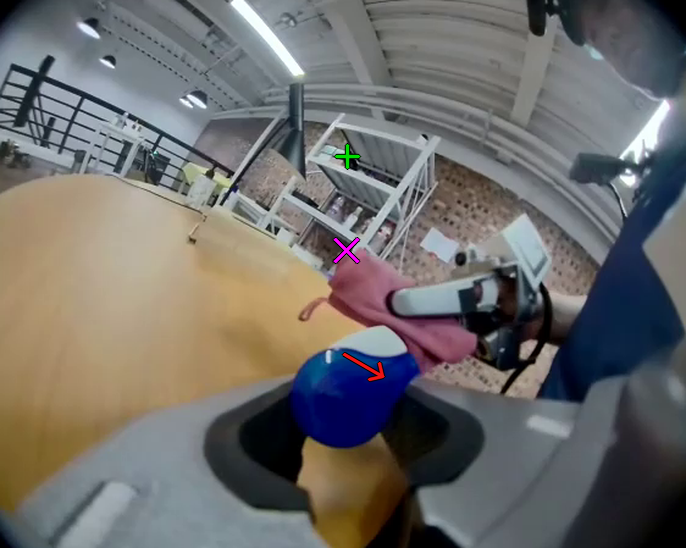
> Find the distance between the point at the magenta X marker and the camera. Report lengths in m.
1.83 meters
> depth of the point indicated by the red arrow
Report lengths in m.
0.06 meters
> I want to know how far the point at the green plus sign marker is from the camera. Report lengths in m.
1.38 meters
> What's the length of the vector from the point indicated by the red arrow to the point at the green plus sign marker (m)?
1.66 meters
